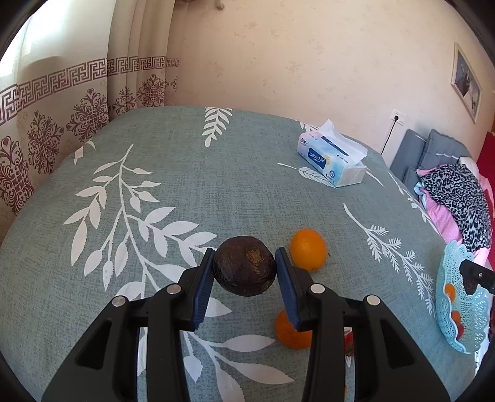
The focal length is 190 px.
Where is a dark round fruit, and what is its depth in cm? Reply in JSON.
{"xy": [244, 268], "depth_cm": 10.2}
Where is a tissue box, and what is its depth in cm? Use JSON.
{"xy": [322, 152], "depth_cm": 31.6}
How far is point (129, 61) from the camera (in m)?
0.345
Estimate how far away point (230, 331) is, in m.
0.128
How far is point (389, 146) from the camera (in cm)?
115.8
